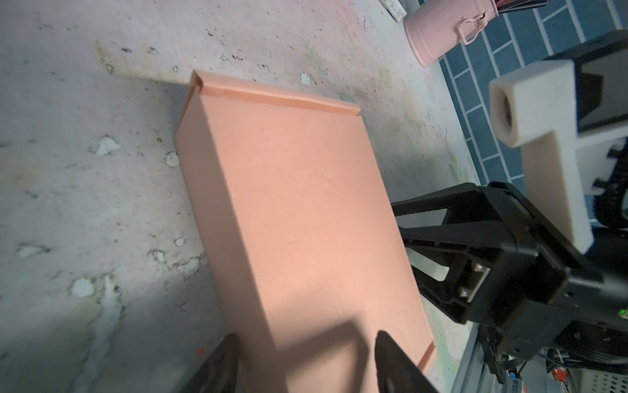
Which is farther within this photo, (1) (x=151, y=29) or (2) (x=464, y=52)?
(2) (x=464, y=52)

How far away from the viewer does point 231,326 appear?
97mm

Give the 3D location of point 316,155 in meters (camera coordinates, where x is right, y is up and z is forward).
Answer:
(0.005, 0.028, 0.110)

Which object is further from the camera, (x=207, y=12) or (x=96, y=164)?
(x=207, y=12)

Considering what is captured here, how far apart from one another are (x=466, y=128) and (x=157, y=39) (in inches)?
28.39

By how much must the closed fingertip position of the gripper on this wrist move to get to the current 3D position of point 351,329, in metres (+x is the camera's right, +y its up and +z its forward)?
(0.021, 0.005, 0.001)

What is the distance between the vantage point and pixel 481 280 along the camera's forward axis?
12.7 cm

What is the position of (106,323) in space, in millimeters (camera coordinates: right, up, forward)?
(-72, -36, 79)

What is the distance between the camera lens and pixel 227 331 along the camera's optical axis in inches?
4.04

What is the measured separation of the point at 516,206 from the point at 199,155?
0.621ft

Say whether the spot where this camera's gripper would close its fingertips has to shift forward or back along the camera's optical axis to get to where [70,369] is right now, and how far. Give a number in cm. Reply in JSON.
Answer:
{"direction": "back", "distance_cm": 2.3}

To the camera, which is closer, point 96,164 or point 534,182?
point 96,164

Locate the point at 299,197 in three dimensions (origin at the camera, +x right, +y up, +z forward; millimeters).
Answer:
(-3, 7, 97)

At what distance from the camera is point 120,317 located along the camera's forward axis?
8.1cm

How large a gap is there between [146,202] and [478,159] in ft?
2.45

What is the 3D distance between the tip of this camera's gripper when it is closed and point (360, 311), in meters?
0.03

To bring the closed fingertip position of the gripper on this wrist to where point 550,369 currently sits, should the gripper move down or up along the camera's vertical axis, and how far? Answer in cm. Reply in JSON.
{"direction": "down", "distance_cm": 30.3}

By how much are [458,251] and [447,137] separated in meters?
0.41

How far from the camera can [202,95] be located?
80 mm

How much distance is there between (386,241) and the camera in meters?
0.13

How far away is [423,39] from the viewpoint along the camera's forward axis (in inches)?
15.85

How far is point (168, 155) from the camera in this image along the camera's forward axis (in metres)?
0.10

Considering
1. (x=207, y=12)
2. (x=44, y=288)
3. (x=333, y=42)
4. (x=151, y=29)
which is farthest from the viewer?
(x=333, y=42)

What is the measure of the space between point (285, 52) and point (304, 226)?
0.15m

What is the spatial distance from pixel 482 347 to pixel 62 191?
0.44m

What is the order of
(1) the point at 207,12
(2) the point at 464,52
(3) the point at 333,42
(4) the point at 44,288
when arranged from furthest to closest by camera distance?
(2) the point at 464,52 > (3) the point at 333,42 > (1) the point at 207,12 > (4) the point at 44,288

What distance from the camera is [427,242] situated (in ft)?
0.46
